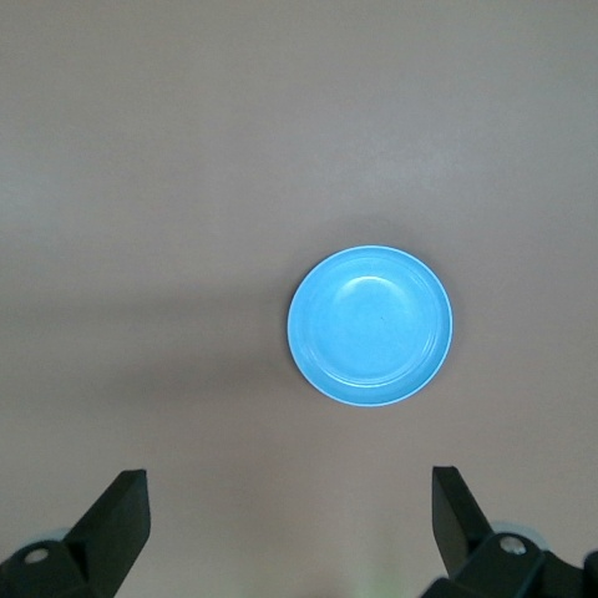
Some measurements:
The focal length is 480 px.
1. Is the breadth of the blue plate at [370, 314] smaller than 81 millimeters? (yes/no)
no
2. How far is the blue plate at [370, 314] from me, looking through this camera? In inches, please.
23.4 inches
